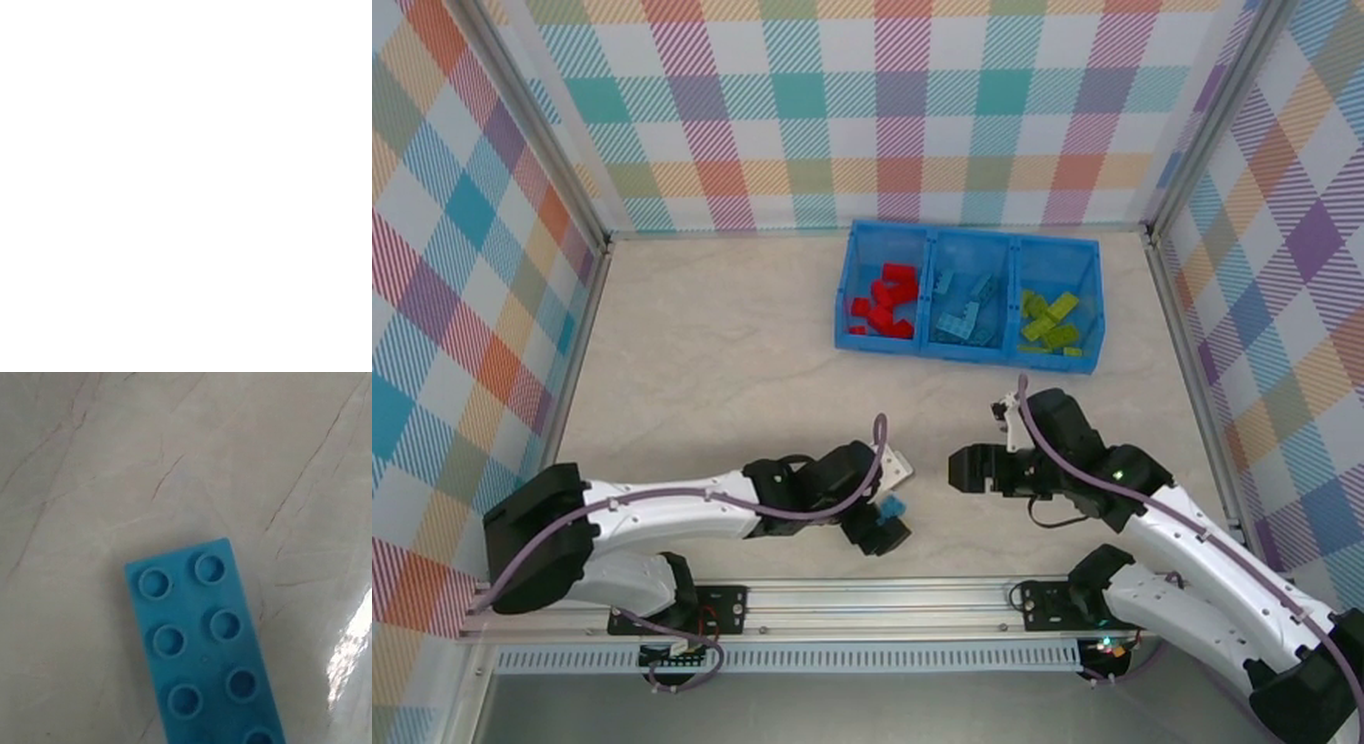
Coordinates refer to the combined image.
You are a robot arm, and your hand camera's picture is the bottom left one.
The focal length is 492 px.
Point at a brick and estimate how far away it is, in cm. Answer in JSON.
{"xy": [206, 661], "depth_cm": 13.5}
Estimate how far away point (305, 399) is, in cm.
17.2
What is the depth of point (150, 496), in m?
0.163
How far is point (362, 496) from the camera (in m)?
0.167
